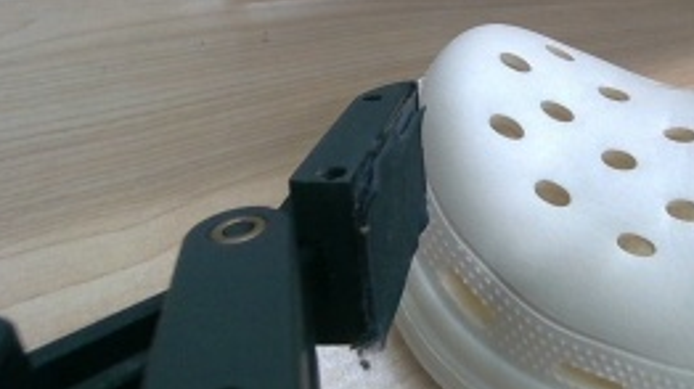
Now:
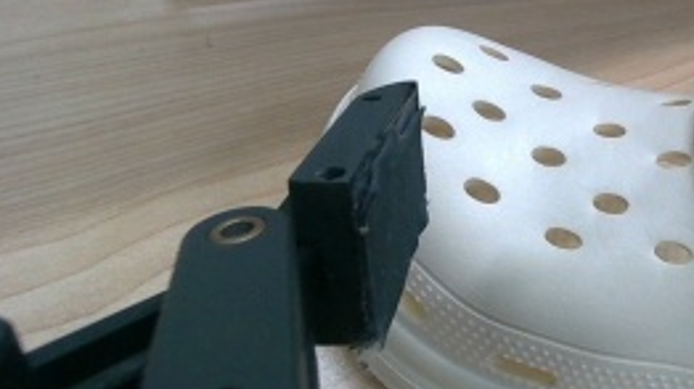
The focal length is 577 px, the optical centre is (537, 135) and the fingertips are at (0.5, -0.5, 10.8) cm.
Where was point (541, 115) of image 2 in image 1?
[610, 117]
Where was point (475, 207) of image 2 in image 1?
[545, 210]
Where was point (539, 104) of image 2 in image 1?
[607, 106]
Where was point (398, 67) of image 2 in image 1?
[464, 64]
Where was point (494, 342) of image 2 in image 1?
[562, 349]
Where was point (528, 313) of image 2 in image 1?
[599, 321]
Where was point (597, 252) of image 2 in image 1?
[672, 261]
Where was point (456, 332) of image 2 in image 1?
[523, 337]
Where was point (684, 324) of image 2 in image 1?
out of view
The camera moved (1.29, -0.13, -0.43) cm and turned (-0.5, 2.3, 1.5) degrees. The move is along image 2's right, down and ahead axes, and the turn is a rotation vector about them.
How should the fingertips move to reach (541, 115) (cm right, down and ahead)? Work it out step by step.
Same point in image 1: (610, 117)
Lens distortion: small
Corrected for the turn = (610, 117) rotated by (0.5, -2.3, -1.5) degrees = (586, 110)
Disparity in x = 586 - 541 = 45 px
Pixels from centre = 586 - 537 = 49 px
Depth = (focal length * move right - pixels from centre * move ahead) / disparity = (577 * 1.29 - 49 * (-0.43)) / 45 = (744.33 - (-21.07)) / 45 = 765.4 / 45 = 17.0 cm
Right of the camera = (x - centre x) * depth / focal length = (541 - 537) * 17.0 / 577 = 0.1 cm
Down from the camera = (y - centre y) * depth / focal length = (115 - 135) * 17.0 / 577 = -0.6 cm
From the fingertips = (right, down, depth) - fingertips = (0.1, -0.6, 17.0) - (0.5, -0.5, 10.8) = (-0.4, -0.1, 6.2) cm
Between the fingers? no
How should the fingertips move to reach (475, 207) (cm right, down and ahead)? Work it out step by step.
Same point in image 1: (545, 210)
Lens distortion: small
Corrected for the turn = (545, 210) rotated by (0.5, -2.3, -1.5) degrees = (524, 205)
Disparity in x = 524 - 475 = 49 px
Pixels from centre = 524 - 537 = -13 px
Depth = (focal length * move right - pixels from centre * move ahead) / disparity = (577 * 1.29 - (-13) * (-0.43)) / 49 = (744.33 - 5.59) / 49 = 738.74 / 49 = 15.1 cm
Right of the camera = (x - centre x) * depth / focal length = (475 - 537) * 15.1 / 577 = -1.6 cm
Down from the camera = (y - centre y) * depth / focal length = (207 - 135) * 15.1 / 577 = 1.9 cm
From the fingertips = (right, down, depth) - fingertips = (-1.6, 1.9, 15.1) - (0.5, -0.5, 10.8) = (-2.1, 2.4, 4.3) cm
Between the fingers? no
